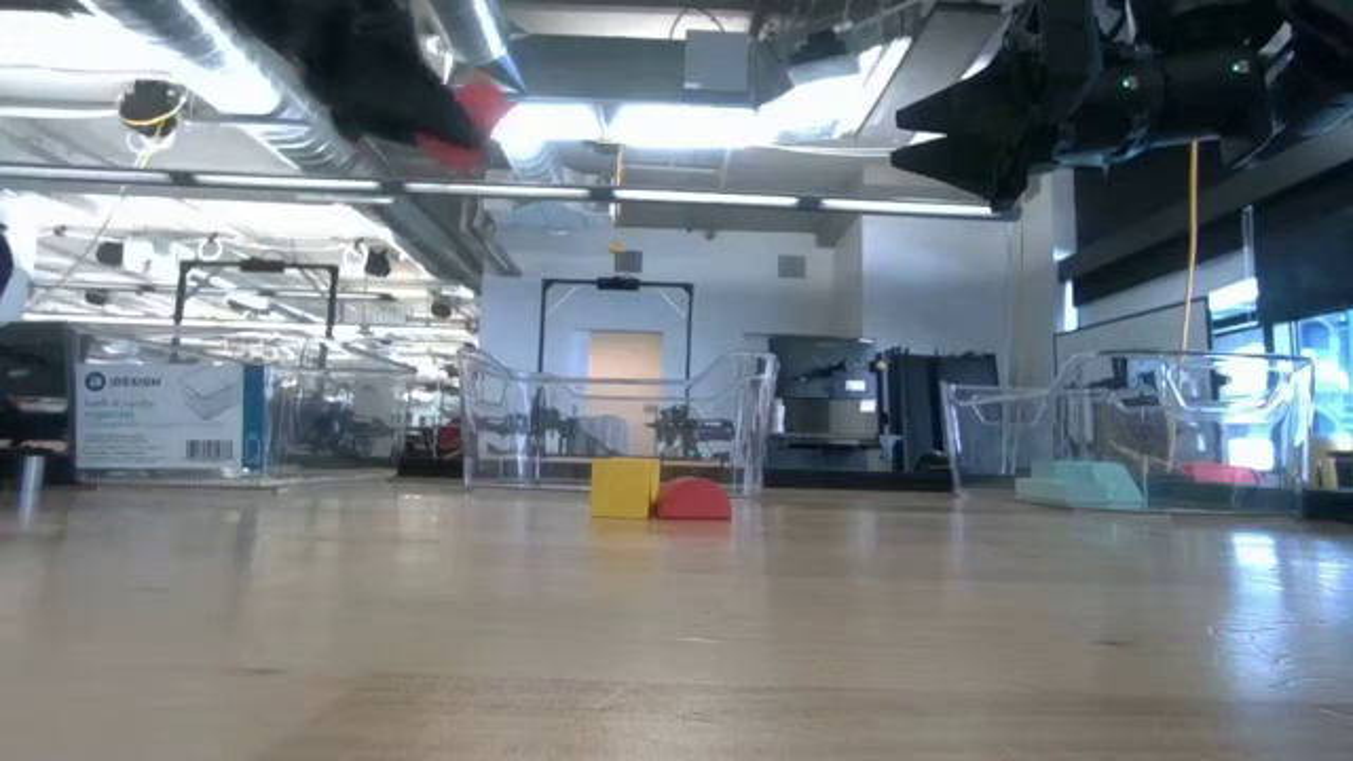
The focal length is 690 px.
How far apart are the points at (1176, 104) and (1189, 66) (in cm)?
2.3
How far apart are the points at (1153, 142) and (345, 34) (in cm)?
48.1
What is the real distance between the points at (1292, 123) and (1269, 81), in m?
0.031
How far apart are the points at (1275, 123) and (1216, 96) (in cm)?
4.0
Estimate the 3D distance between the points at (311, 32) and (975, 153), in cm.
42.2
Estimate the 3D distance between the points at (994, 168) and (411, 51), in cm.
39.4
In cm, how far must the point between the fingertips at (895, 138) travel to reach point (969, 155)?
6.2
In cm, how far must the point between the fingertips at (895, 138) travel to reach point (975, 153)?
6.6
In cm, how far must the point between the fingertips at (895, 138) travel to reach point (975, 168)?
6.6
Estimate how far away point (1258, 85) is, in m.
0.406
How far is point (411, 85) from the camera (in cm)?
38.8
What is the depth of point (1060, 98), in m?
0.377
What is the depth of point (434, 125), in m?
0.395
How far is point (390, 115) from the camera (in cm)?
38.7
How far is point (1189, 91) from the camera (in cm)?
41.3
